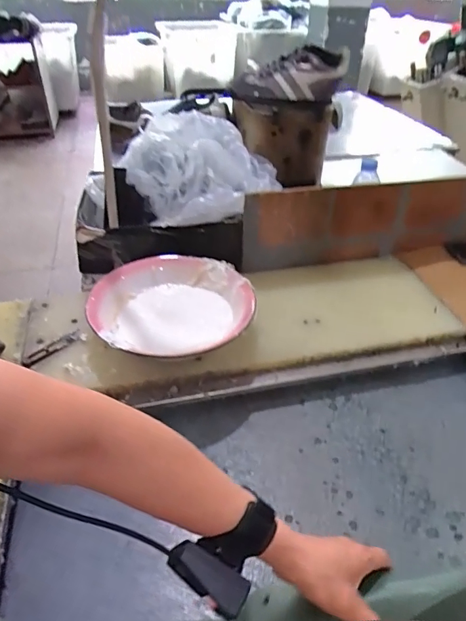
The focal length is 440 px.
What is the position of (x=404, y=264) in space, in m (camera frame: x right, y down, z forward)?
(0.351, -0.095, 0.910)

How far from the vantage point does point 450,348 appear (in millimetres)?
749

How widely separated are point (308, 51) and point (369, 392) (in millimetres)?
668

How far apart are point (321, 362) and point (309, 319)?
0.087 m

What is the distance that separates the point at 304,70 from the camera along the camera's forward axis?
0.917 metres

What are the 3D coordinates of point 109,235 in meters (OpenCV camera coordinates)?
(-0.230, -0.139, 0.827)

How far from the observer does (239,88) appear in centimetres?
94.1

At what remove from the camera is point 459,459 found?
626mm

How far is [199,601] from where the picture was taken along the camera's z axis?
0.476 m

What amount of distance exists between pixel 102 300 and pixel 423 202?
647 mm

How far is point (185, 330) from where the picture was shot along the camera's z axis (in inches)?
27.35

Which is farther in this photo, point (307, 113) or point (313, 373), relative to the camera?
point (307, 113)

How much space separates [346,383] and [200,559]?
0.413 meters

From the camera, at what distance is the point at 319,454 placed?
0.628 meters

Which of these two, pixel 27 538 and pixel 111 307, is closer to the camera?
pixel 27 538

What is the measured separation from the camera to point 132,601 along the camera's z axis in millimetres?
481

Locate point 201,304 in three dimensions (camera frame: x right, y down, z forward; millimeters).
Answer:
(-52, -9, 740)

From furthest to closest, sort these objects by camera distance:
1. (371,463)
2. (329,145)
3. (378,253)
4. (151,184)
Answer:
(329,145) → (378,253) → (151,184) → (371,463)

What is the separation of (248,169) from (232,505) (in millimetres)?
657

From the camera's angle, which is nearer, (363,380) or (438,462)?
(438,462)

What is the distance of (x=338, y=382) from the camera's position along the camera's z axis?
2.354 feet

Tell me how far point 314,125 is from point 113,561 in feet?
2.856

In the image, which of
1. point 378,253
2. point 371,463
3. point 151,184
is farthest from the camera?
point 378,253
